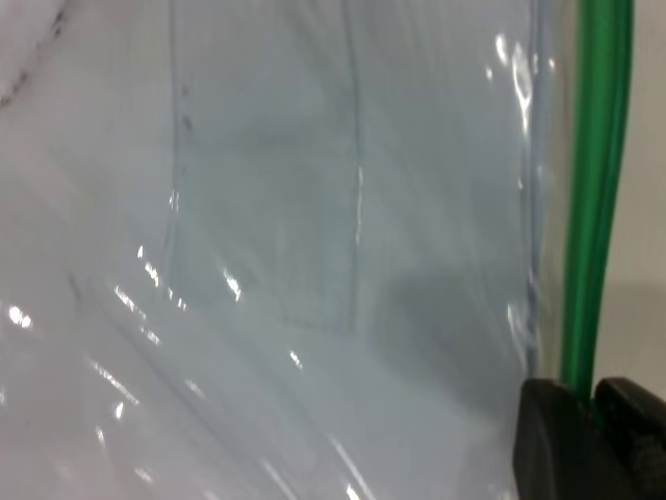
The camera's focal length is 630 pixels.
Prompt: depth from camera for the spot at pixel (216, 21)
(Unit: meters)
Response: 0.224

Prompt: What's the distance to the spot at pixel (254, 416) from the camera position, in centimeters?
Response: 20.6

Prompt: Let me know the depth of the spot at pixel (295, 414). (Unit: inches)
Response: 8.1

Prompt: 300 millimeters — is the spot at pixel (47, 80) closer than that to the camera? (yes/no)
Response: yes

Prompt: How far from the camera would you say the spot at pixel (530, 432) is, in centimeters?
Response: 11.3

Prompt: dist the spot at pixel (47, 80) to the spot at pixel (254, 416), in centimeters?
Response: 13.9

